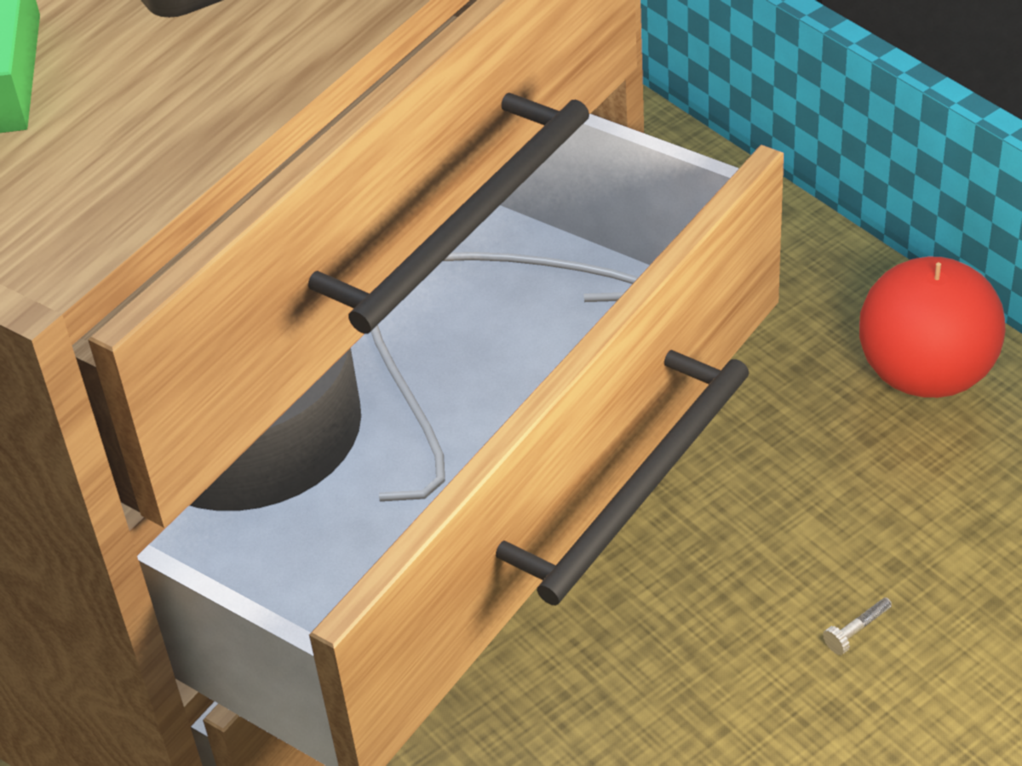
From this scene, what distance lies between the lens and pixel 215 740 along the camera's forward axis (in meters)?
0.865

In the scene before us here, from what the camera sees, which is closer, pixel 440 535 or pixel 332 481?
pixel 440 535

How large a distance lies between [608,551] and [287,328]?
0.324m

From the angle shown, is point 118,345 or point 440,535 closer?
point 118,345

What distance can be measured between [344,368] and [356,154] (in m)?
0.158

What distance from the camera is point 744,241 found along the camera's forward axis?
0.922 meters

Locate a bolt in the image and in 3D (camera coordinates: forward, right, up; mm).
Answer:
(842, 635), at (986, 162, -123)

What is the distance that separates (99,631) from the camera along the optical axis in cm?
80.3

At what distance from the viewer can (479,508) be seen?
0.797m

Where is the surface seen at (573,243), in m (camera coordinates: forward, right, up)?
(1.027, 0.032, 0.071)

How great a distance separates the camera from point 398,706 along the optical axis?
31.56 inches

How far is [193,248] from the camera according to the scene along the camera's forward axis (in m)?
0.728

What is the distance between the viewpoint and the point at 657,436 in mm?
922

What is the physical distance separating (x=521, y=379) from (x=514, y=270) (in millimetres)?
78

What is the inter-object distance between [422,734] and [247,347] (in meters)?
0.290

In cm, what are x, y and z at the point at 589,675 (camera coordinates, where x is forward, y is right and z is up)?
(99.6, 3.9, -14.4)

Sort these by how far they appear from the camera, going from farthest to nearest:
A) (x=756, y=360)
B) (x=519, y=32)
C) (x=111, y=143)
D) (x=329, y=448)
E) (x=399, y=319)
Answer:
(x=756, y=360), (x=399, y=319), (x=329, y=448), (x=519, y=32), (x=111, y=143)

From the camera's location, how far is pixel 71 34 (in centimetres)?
79.9
